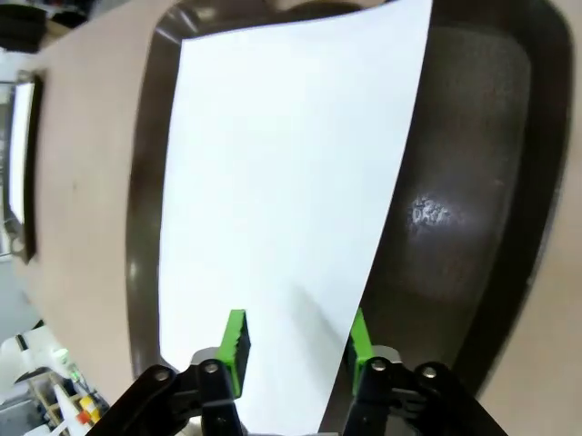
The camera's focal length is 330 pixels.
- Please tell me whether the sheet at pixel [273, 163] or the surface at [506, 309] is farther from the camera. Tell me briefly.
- The sheet at pixel [273, 163].
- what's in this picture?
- a gripper with two fingers reaches over a blank white sheet lying in a dark tray on a light tan surface.
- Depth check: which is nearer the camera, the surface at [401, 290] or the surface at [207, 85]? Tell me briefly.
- Looks like the surface at [401, 290].
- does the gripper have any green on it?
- yes, its finger pads are green
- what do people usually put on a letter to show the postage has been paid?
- a stamp
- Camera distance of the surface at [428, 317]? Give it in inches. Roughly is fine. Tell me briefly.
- Roughly 7 inches from the viewpoint.
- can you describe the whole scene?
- a dark tray with rounded corners sits on a light tan surface, with a white sheet covering much of it. a black gripper with green pads comes in from the bottom. off to the left there's another dark-edged item with something white in it, and some colourful clutter in the lower corner.
